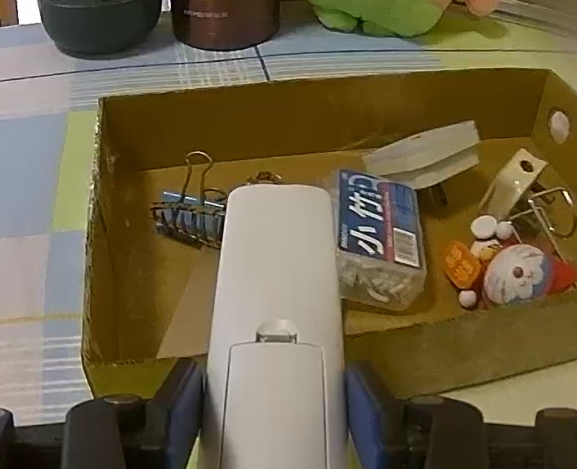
The white remote control near x=276, y=328 vs the cartoon keychain near x=511, y=274: is the first one nearer the camera?
Answer: Yes
please estimate depth for the cardboard box near x=351, y=96
Answer: 421 millimetres
Depth order question: does the spot at x=198, y=400 come after the toothpick box near x=380, y=238 going away from the camera?
Answer: No
Tell me how far into the scene the spot at x=364, y=65 sits, measured from the camera.
Answer: 558 millimetres
Tell me which of the spot at x=344, y=140 and the spot at x=270, y=361 sits nearer to the lens.
Answer: The spot at x=270, y=361
Determine the distance from the toothpick box near x=380, y=238 to the cartoon keychain near x=511, y=274.
Answer: 74 millimetres
Please report the distance between the lens and the spot at x=374, y=127.
Answer: 442 millimetres
Camera-to-spot at x=137, y=114 range?
Answer: 395 millimetres
